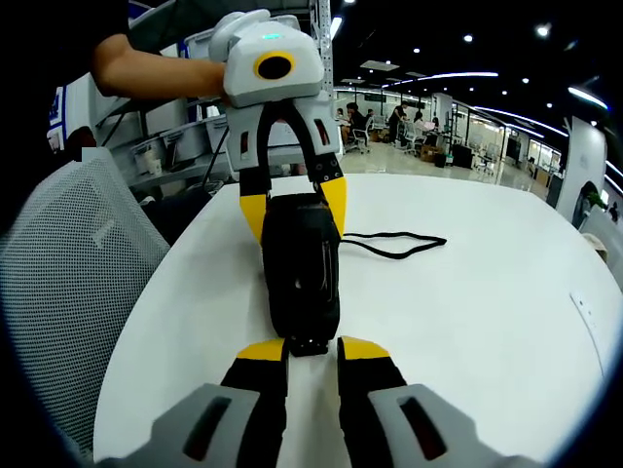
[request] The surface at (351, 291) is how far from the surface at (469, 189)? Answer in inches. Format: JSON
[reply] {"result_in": 18.0}
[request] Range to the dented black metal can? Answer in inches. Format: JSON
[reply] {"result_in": null}
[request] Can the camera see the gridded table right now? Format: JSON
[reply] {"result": false}
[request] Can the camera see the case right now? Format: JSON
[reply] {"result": true}
